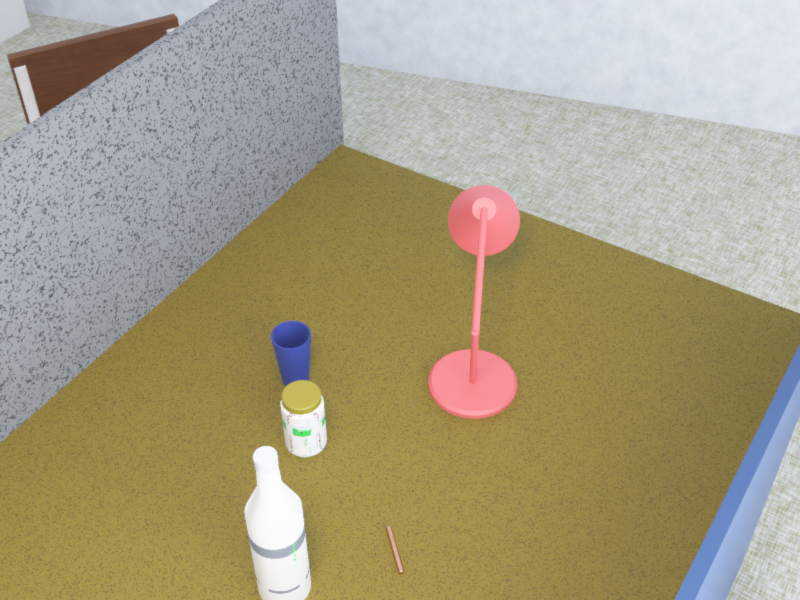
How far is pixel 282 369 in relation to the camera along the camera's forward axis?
5.824 feet

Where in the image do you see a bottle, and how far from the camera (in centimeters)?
(277, 533), 137.9 centimeters

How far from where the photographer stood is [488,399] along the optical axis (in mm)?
1764

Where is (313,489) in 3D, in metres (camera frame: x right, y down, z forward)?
(-0.135, 0.297, 1.656)

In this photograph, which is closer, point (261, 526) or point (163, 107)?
point (261, 526)

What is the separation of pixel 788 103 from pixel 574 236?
1930mm

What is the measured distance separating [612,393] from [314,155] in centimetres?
84.8

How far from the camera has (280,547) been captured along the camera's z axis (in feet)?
4.60

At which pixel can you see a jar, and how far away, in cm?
[303,418], 163.1 cm

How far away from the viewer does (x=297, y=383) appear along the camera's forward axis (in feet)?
5.44

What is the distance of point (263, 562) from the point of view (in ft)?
4.69

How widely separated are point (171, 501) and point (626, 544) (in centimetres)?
69.7

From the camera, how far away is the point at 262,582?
147.4cm

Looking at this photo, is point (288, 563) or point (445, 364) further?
point (445, 364)

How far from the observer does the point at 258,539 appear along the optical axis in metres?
1.40

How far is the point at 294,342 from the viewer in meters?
1.80

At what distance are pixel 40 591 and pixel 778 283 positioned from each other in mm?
2374

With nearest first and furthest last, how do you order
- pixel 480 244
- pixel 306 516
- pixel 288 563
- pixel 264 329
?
pixel 288 563 → pixel 306 516 → pixel 480 244 → pixel 264 329

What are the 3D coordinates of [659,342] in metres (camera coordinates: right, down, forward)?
(0.462, 0.076, 1.882)
